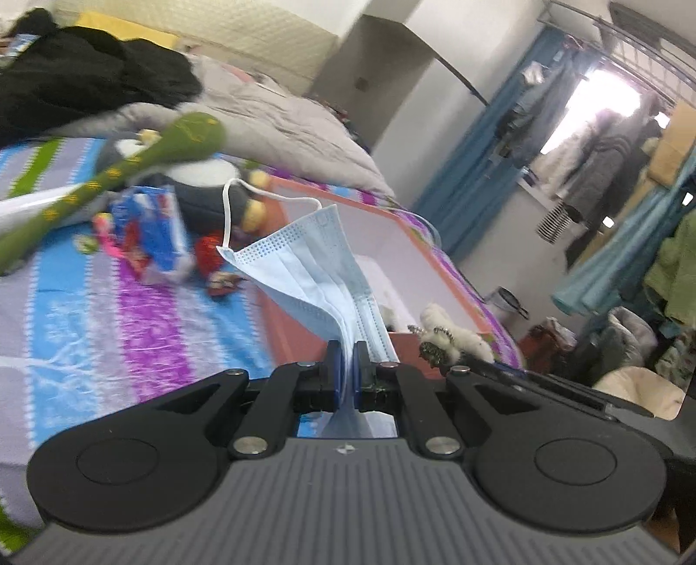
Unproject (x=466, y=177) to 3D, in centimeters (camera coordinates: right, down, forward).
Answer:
(95.3, -77.2, 241.3)

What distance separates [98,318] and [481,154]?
261.3 cm

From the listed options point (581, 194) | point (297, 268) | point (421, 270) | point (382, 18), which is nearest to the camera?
point (297, 268)

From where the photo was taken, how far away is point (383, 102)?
2.030 m

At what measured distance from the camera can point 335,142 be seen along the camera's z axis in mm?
1235

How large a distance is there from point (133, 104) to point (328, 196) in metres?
0.496

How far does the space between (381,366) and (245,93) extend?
48.45 inches

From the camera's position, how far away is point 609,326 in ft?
4.282

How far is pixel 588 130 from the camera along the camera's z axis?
127.1cm

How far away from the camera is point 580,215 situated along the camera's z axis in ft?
3.077

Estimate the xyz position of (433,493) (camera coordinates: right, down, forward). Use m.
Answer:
(0.015, 0.038, 0.046)

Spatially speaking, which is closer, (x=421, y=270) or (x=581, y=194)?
(x=421, y=270)

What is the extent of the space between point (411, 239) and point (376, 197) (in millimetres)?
465

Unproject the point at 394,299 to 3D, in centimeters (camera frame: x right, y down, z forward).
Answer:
(9.4, 5.2, 66.1)

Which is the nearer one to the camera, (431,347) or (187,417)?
(187,417)

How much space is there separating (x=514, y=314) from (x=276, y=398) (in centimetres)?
240.6

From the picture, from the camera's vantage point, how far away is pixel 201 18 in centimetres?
127.7

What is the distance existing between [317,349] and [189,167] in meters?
0.350

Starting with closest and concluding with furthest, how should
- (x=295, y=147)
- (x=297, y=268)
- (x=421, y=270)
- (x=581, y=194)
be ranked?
(x=297, y=268)
(x=421, y=270)
(x=295, y=147)
(x=581, y=194)

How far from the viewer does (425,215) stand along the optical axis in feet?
8.729

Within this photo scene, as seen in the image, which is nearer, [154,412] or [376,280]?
[154,412]

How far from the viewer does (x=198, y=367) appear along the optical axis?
0.320m

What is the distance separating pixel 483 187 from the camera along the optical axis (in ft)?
7.426
